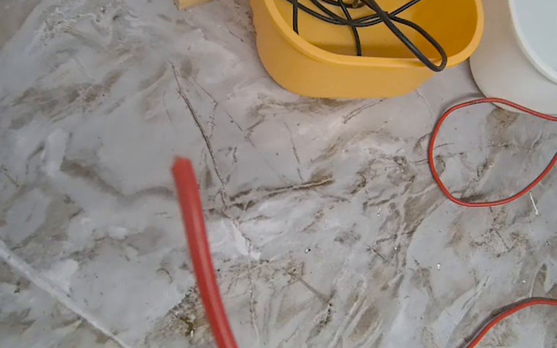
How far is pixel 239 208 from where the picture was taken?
29.2 centimetres

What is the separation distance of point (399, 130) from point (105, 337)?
25.2 cm

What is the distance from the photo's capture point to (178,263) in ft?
0.885

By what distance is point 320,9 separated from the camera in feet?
1.172

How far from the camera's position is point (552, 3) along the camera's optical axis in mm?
443

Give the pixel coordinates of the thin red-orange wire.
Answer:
(205,267)

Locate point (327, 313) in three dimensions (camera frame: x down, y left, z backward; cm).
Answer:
(8.9, -3.3, -28.3)

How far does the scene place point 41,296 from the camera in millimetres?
244

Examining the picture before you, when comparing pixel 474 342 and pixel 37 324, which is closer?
pixel 37 324

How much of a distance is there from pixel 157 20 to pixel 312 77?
0.121 m

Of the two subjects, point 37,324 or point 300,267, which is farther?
point 300,267

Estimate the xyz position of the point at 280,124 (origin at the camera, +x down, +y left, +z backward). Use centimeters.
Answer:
(-3.2, -0.1, -32.1)

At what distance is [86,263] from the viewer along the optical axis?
0.256m

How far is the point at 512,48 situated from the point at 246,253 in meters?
0.242

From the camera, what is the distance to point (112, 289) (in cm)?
25.5

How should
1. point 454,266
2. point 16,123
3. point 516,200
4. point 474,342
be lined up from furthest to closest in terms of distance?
point 516,200, point 454,266, point 474,342, point 16,123

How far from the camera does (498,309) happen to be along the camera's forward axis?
317 mm

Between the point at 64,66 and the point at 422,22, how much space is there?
0.888 ft
